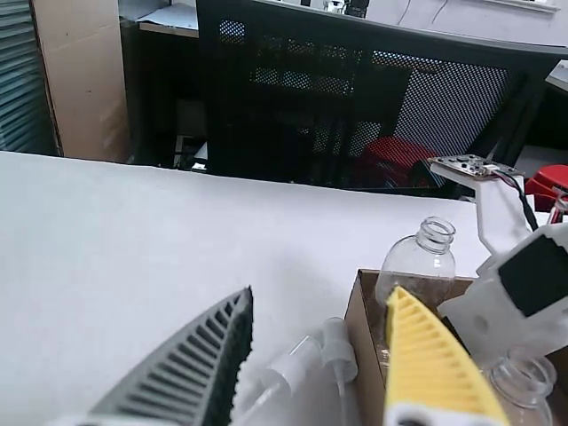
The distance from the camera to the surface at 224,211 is 49 centimetres.
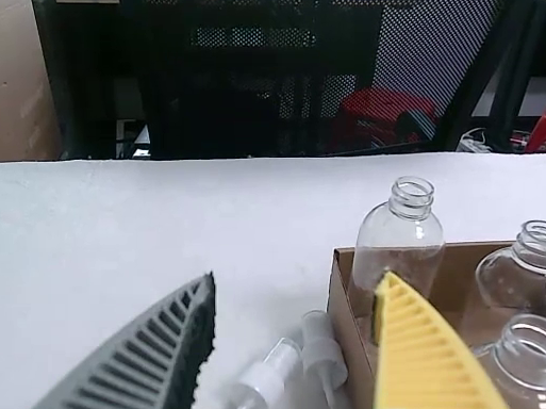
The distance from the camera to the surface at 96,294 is 38 centimetres.
